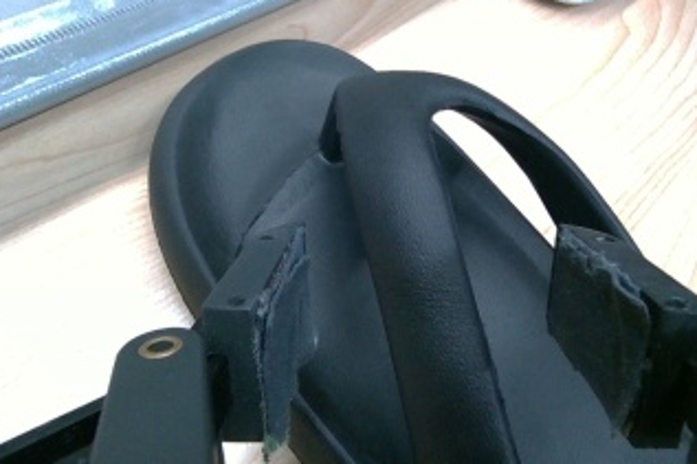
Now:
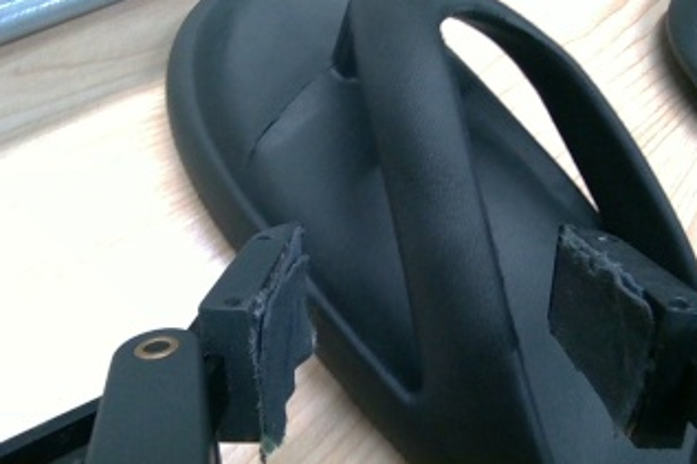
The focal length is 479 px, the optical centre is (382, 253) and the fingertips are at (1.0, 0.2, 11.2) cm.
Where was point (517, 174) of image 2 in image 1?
[510, 258]
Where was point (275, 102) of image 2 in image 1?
[263, 190]
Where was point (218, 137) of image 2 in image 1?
[201, 231]
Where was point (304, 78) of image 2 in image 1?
[291, 163]
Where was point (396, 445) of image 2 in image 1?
out of view
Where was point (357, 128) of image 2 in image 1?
[345, 218]
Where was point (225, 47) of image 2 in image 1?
[209, 134]
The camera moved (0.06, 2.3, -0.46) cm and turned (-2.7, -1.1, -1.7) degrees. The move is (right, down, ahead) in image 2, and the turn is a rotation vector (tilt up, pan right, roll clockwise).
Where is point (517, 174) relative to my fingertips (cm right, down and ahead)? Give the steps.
Match in image 1: (510, 258)
Lens distortion: small
Corrected for the turn = (510, 258) rotated by (2.7, 1.1, 1.7) degrees = (520, 239)
Disparity in y = 239 - 174 = 65 px
Pixels from centre = 239 - 253 = -14 px
Depth = (focal length * move down - pixels from centre * move ahead) / disparity = (479 * 2.3 - (-14) * (-0.46)) / 65 = (1101.7 - 6.44) / 65 = 1095.26 / 65 = 16.9 cm
Right of the camera = (x - centre x) * depth / focal length = (517 - 382) * 16.9 / 479 = 4.8 cm
Down from the camera = (y - centre y) * depth / focal length = (174 - 253) * 16.9 / 479 = -2.8 cm
From the fingertips = (right, down, depth) - fingertips = (4.8, -2.8, 16.9) - (1.0, 0.2, 11.2) = (3.8, -3.0, 5.7) cm
If I closed now, would that point be between the fingertips? no
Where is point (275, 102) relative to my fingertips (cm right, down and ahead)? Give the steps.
Match in image 1: (263, 190)
Lens distortion: small
Corrected for the turn = (263, 190) rotated by (2.7, 1.1, 1.7) degrees = (274, 164)
Disparity in y = 164 - 102 = 62 px
Pixels from centre = 164 - 253 = -89 px
Depth = (focal length * move down - pixels from centre * move ahead) / disparity = (479 * 2.3 - (-89) * (-0.46)) / 62 = (1101.7 - 40.94) / 62 = 1060.76 / 62 = 17.1 cm
Right of the camera = (x - centre x) * depth / focal length = (275 - 382) * 17.1 / 479 = -3.8 cm
Down from the camera = (y - centre y) * depth / focal length = (102 - 253) * 17.1 / 479 = -5.4 cm
From the fingertips = (right, down, depth) - fingertips = (-3.8, -5.4, 17.1) - (1.0, 0.2, 11.2) = (-4.8, -5.6, 5.9) cm
If I closed now, would that point be between the fingertips? no
